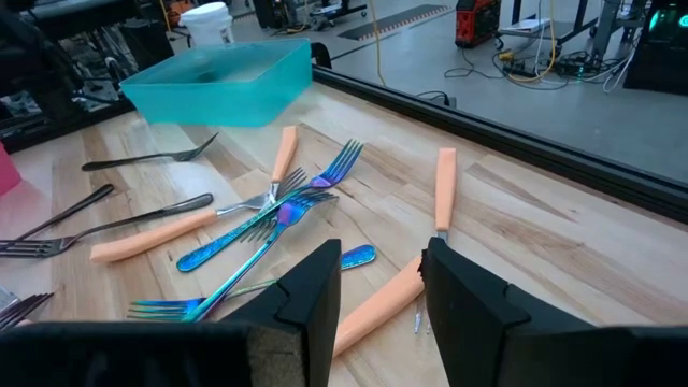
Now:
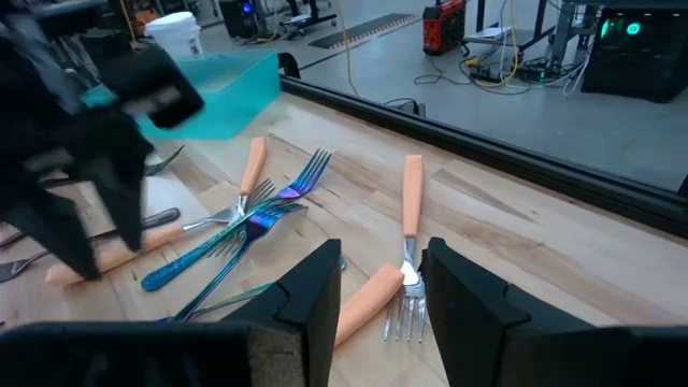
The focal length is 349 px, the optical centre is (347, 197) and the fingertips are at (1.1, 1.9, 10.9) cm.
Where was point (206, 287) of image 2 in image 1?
[238, 272]
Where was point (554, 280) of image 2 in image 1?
[594, 282]
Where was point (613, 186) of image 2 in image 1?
[663, 187]
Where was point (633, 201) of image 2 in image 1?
[684, 204]
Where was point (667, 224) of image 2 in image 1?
out of view
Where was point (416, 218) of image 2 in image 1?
[449, 212]
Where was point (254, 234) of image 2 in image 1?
[285, 222]
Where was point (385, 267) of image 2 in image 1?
[415, 260]
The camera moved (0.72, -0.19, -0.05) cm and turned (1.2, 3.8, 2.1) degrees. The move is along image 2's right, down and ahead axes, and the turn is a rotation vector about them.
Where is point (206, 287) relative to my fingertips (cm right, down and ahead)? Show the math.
Match in image 1: (238, 272)
Lens distortion: small
With the camera's turn undone = (238, 272) rotated by (-1.2, -3.8, -2.1) degrees = (214, 286)
Disparity in x = 214 - 206 = 8 px, too small to triangulate
Estimated depth ≈ 26.4 cm
Right of the camera = (x - centre x) · depth / focal length = (206 - 347) · 26.4 / 349 = -10.7 cm
Down from the camera = (y - centre y) · depth / focal length = (287 - 197) · 26.4 / 349 = 6.8 cm
Offset = (right, down, depth) - fingertips = (-10.7, 6.8, 26.4) - (1.1, 1.9, 10.9) = (-11.8, 4.9, 15.5) cm
Between the fingers? no
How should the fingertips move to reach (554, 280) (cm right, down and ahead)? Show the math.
Match in image 1: (594, 282)
Lens distortion: small
With the camera's turn undone = (594, 282) rotated by (-1.2, -3.8, -2.1) degrees = (565, 278)
Disparity in x = 565 - 554 = 11 px
Pixels from centre = 565 - 347 = 218 px
Depth = (focal length · move right - pixels from centre · move ahead) / disparity = (349 · 0.72 - 218 · (-0.05)) / 11 = (251.28 - (-10.9)) / 11 = 262.18 / 11 = 23.8 cm
Right of the camera = (x - centre x) · depth / focal length = (554 - 347) · 23.8 / 349 = 14.1 cm
Down from the camera = (y - centre y) · depth / focal length = (280 - 197) · 23.8 / 349 = 5.7 cm
Offset = (right, down, depth) - fingertips = (14.1, 5.7, 23.8) - (1.1, 1.9, 10.9) = (13.0, 3.8, 12.9) cm
Between the fingers? no
